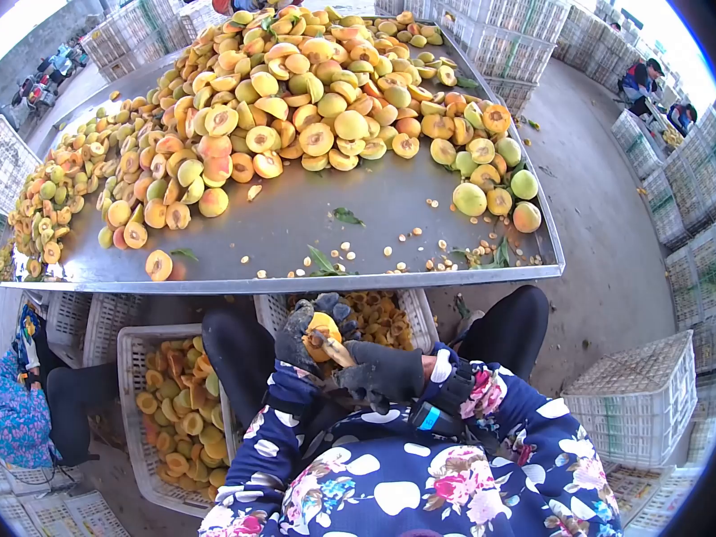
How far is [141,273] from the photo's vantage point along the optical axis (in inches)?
17.91

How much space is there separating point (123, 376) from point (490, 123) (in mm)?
1105

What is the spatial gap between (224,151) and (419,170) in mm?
403

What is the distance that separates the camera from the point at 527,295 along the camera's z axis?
42.2 centimetres

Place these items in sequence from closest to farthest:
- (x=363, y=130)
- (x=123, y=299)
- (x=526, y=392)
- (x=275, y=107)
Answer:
(x=526, y=392), (x=275, y=107), (x=363, y=130), (x=123, y=299)

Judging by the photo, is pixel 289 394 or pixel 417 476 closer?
pixel 417 476

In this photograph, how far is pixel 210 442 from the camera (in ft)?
1.60

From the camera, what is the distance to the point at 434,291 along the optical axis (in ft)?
2.83

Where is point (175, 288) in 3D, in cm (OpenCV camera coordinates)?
(-31.6, 3.6, 40.1)

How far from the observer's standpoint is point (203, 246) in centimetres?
48.1

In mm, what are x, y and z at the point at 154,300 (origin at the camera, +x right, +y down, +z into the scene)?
(-706, 115, 764)

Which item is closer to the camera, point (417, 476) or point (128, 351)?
point (417, 476)

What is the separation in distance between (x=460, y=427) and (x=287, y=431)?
0.22 meters

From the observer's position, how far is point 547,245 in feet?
1.53

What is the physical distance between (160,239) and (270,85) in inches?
15.90

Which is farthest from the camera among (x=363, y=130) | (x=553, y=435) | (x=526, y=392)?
(x=363, y=130)

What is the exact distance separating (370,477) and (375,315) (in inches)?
20.01

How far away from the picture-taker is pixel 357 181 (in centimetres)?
54.0

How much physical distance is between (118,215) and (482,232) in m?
0.80

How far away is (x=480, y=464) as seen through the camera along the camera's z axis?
0.671 feet

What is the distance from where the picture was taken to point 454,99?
0.55m

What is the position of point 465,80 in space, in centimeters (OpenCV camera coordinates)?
(33.0, -55.0, 63.0)

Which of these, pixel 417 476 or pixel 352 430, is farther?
pixel 352 430
